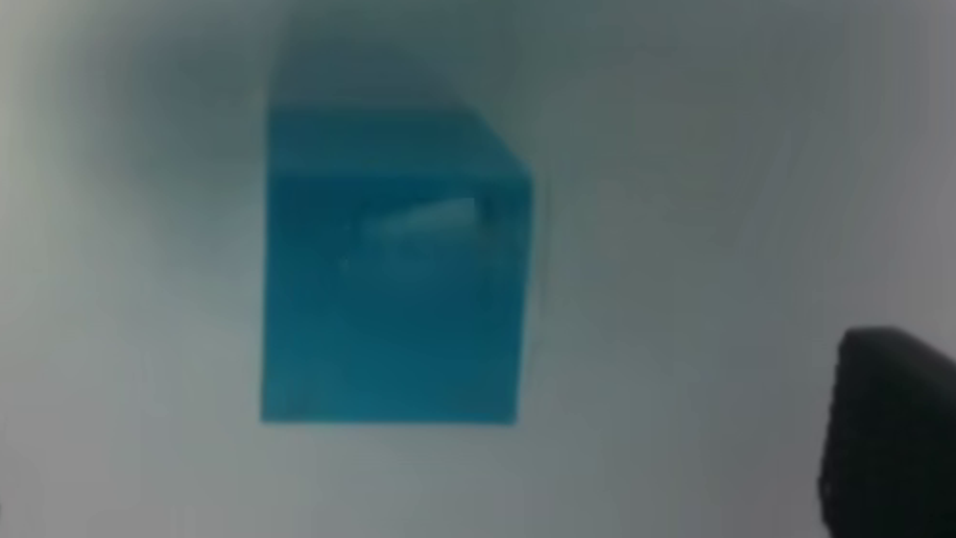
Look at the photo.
how far till the fingertips are even with the cyan-blue cube seen at <396, 206>
Round it.
5 centimetres
